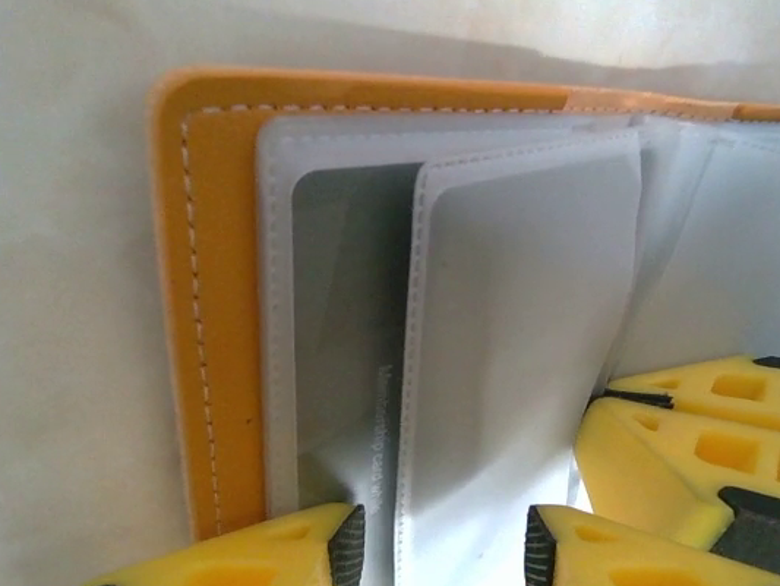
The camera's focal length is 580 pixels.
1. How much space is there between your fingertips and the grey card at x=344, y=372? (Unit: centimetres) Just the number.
3.3
